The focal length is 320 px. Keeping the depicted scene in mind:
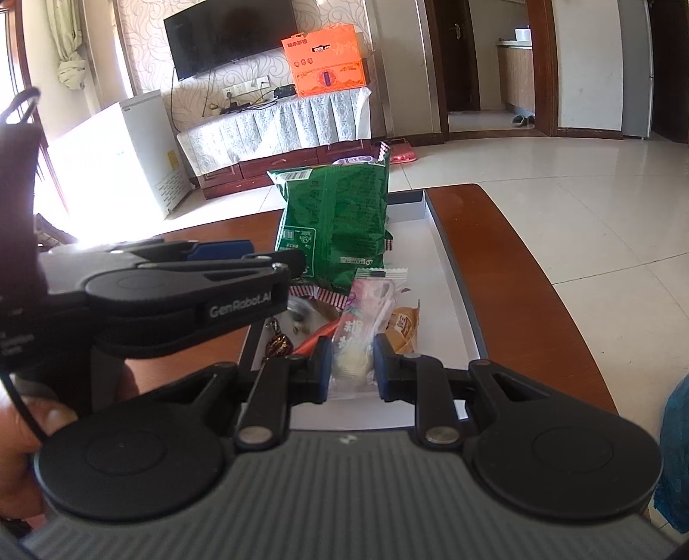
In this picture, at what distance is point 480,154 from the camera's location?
1872 millimetres

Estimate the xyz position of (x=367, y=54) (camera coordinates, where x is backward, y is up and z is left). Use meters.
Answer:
(-1.787, 1.403, -0.115)

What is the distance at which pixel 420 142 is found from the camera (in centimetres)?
214.8

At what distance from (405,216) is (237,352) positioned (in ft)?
0.835

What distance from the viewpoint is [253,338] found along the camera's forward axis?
0.239m

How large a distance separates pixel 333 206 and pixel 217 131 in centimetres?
184.7

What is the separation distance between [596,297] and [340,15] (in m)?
2.132

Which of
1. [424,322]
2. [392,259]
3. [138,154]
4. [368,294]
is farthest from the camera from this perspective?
[138,154]

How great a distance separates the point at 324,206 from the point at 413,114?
2.124 meters

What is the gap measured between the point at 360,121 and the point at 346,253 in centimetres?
166.0

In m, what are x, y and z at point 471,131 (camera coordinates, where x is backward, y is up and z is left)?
(-2.309, 1.092, -0.983)

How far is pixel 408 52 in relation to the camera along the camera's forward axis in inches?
69.73

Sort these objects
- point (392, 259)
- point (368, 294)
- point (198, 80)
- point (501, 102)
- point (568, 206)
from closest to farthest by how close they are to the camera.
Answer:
point (368, 294) → point (392, 259) → point (568, 206) → point (198, 80) → point (501, 102)

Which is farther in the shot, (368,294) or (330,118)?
(330,118)

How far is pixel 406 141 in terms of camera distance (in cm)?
210.6

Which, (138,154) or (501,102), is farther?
(501,102)

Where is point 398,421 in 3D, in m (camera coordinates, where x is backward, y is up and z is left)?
(-0.194, -0.104, -0.032)

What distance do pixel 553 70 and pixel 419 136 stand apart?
1.301 meters

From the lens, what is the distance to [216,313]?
0.365 feet

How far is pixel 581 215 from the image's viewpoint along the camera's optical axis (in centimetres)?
113.9

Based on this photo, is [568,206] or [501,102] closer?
[568,206]

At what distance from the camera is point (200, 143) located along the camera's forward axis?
5.751ft

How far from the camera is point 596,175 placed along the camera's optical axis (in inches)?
56.56
